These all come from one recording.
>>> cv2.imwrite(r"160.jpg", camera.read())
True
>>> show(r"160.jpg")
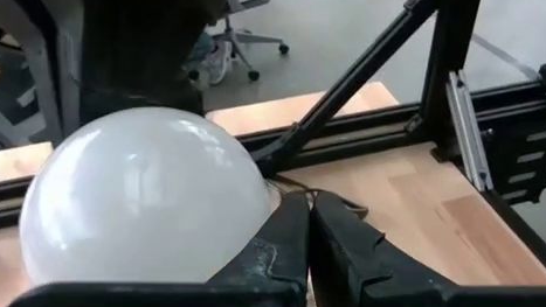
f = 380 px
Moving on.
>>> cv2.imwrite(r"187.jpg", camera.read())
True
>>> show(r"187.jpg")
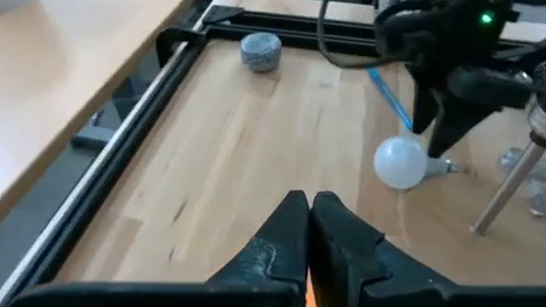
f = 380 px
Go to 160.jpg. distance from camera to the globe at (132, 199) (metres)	0.10
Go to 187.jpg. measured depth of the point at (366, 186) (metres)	0.43
